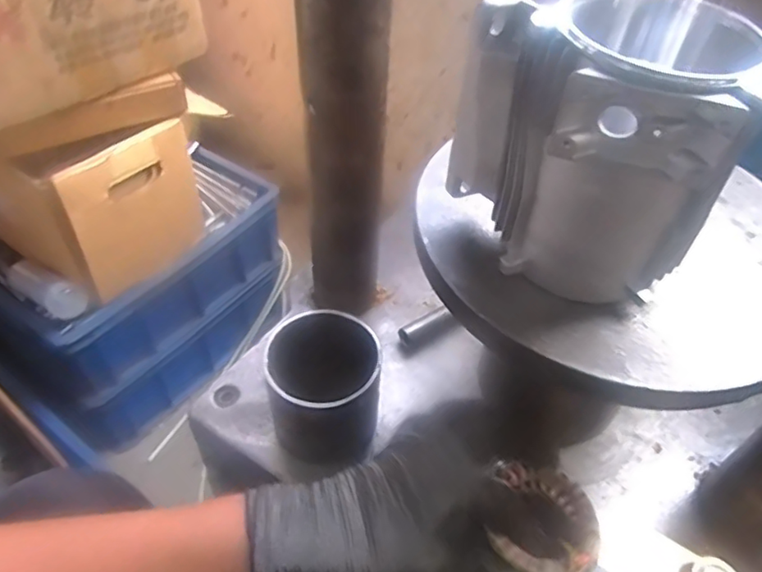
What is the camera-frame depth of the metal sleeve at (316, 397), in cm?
46.1
